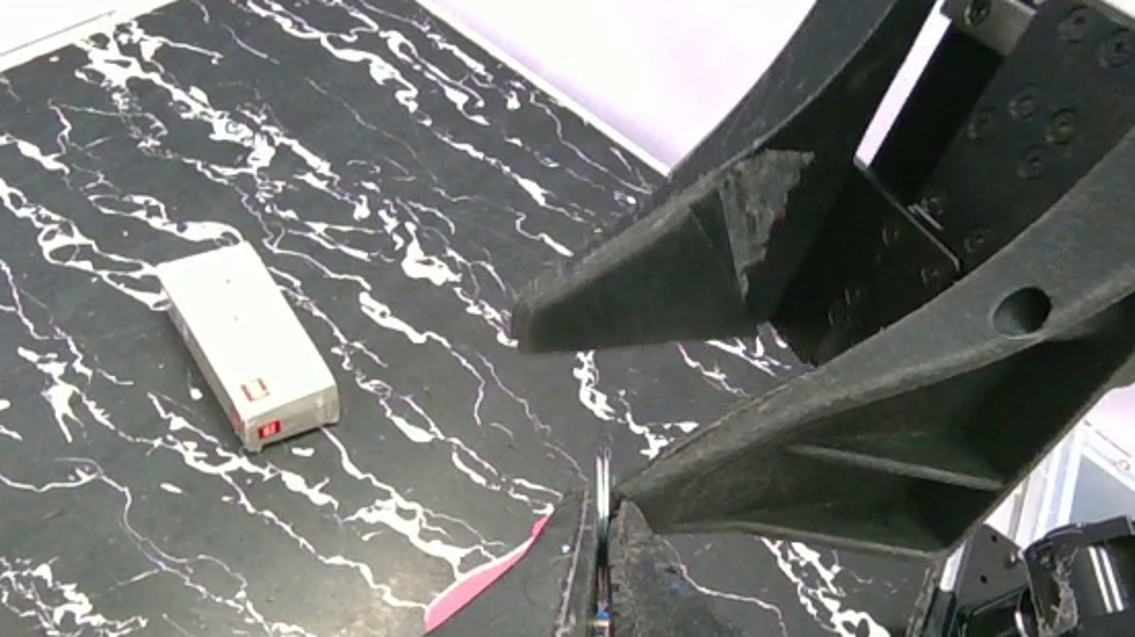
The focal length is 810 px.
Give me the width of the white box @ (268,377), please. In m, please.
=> 0.057 meters
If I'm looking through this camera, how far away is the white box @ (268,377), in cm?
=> 43.5 centimeters
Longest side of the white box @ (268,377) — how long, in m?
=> 0.118 meters
